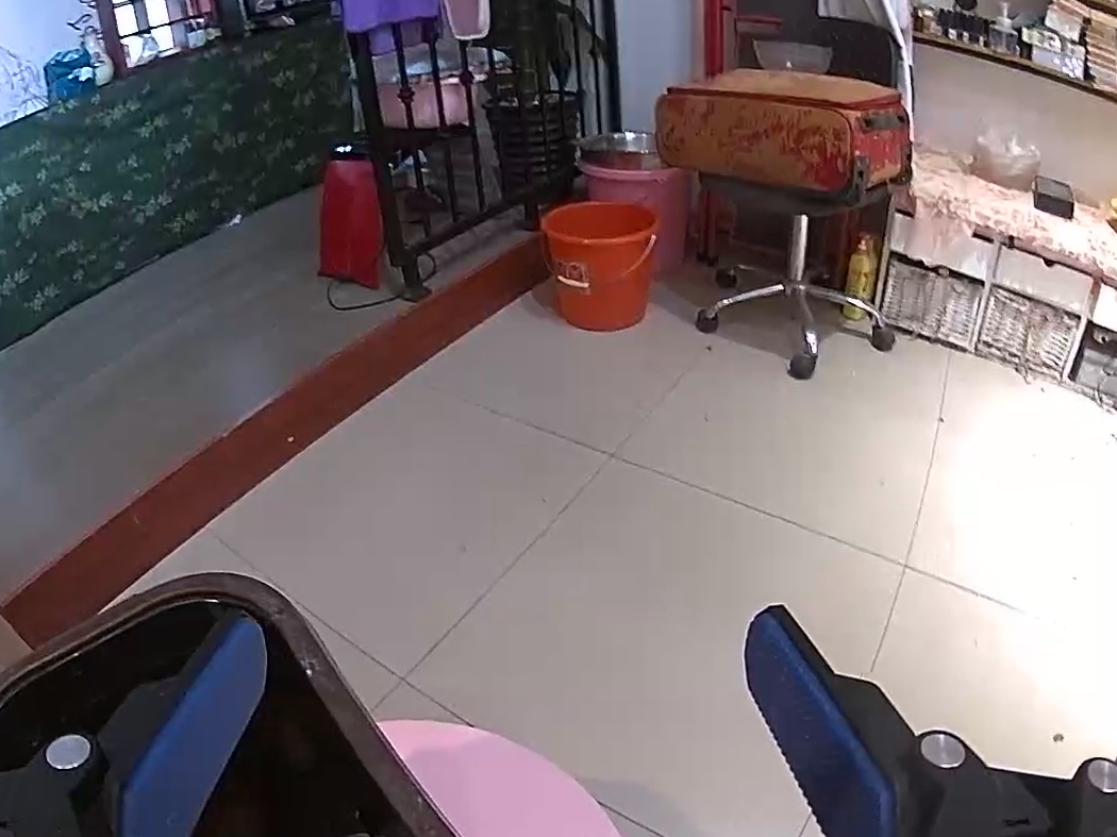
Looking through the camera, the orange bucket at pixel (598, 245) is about 1.4 m away.
